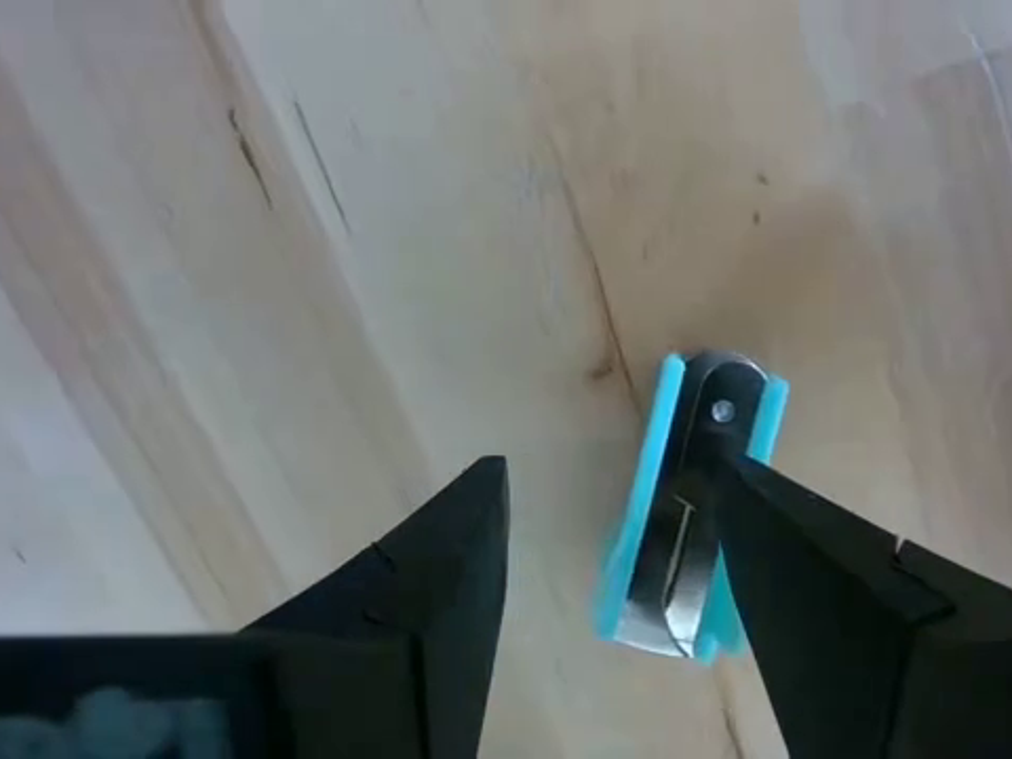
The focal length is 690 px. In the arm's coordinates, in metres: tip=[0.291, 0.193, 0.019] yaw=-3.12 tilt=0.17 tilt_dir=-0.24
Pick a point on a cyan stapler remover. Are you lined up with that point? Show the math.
Cyan stapler remover: at (684, 526)
Spot straight below the gripper: (635, 465)
Gap right in the image ≈ 0.009 m
Gap up in the image ≈ -0.010 m
Image right, in the arm's axes = (cos(yaw), sin(yaw)) = (cos(-3.12), sin(-3.12)) = (-1.000, -0.022)
Image up, in the arm's axes = (-sin(yaw), cos(yaw)) = (0.022, -1.000)
Move = gap right × image right + gap up × image up = 0.009 × (-1.000, -0.022) + (-0.010) × (0.022, -1.000) = (-0.009, 0.010) m
Target = tip + move = (0.291, 0.193) + (-0.009, 0.010) = (0.282, 0.203) m
Length of the move = √((-0.009)² + 0.010²) = 0.013 m
Lined up (within 0.02 m)? 0.013 < 0.02, so yes
